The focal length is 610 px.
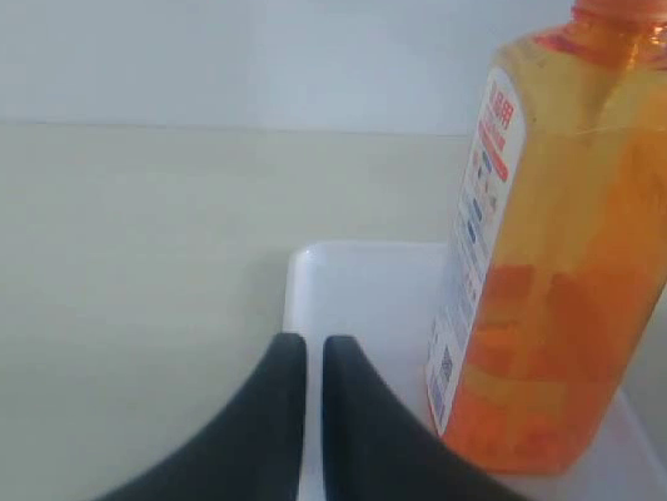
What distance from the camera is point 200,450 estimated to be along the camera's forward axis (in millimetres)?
74

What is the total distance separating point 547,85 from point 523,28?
452mm

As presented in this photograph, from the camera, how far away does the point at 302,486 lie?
12.74 inches

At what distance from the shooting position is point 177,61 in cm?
65.1

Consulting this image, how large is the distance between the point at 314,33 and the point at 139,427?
44.1 centimetres

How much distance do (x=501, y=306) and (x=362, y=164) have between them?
15.47 inches

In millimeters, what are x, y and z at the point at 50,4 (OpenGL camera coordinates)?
(-283, 246, -613)

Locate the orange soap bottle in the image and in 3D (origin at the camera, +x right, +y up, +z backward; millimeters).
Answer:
[565,278], at (97, -12, -260)

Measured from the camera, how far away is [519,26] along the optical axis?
633mm

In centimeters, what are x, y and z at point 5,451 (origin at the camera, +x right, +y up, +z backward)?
(-17.6, -10.8, -33.5)

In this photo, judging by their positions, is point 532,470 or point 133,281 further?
point 133,281

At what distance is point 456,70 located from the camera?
0.662 meters

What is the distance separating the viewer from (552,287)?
10.37 inches

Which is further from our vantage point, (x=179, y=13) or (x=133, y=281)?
(x=179, y=13)

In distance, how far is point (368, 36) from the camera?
0.638 meters

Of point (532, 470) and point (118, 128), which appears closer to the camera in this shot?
point (532, 470)

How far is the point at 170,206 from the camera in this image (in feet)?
1.838

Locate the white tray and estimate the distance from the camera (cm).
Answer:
(352, 289), 46.4 cm

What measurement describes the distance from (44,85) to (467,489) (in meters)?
0.711
